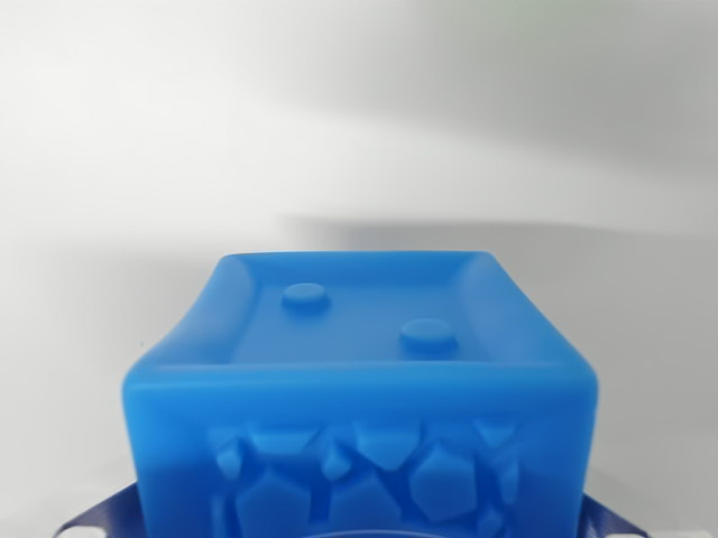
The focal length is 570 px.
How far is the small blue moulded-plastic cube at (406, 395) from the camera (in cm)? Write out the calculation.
Actual size ~ 5.6 cm
Endpoints: (125, 395), (596, 395)
Apparent size = 596 - 125 = 471 px
Depth = focal length * actual size / apparent size = 570 * 5.6 / 471 = 6.8 cm
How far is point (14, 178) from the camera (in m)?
0.137
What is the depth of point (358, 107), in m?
0.132
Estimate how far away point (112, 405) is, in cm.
15.5
